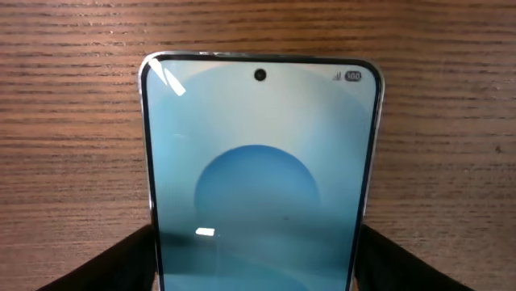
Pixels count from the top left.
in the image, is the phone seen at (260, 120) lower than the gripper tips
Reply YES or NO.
NO.
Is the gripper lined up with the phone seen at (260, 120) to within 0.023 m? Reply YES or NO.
NO.
